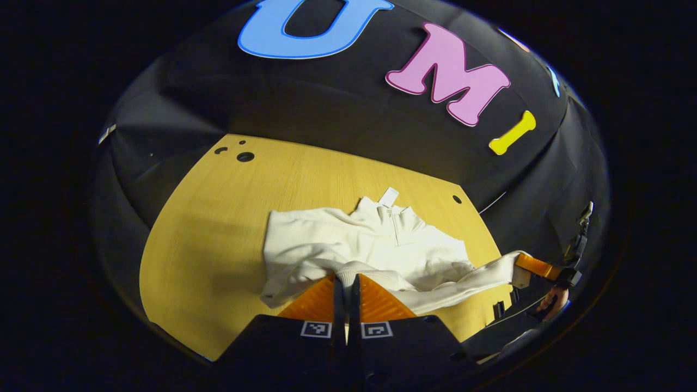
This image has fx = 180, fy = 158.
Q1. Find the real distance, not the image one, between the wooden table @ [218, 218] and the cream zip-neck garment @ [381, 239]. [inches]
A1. 14.6

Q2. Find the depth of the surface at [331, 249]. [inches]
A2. 12.3

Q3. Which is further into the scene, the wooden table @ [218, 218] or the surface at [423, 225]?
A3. surface at [423, 225]

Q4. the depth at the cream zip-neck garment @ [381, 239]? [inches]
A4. 14.8

